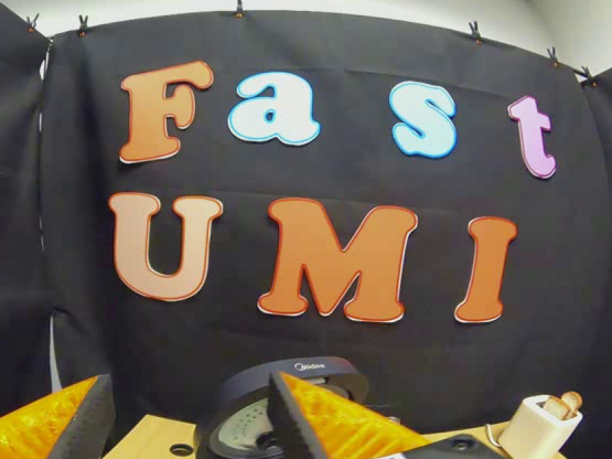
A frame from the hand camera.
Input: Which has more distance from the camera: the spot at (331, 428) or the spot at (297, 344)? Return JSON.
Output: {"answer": "spot at (297, 344)"}
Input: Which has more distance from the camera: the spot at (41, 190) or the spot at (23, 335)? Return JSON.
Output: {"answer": "spot at (41, 190)"}
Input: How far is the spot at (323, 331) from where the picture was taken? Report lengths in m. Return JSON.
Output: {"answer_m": 0.846}
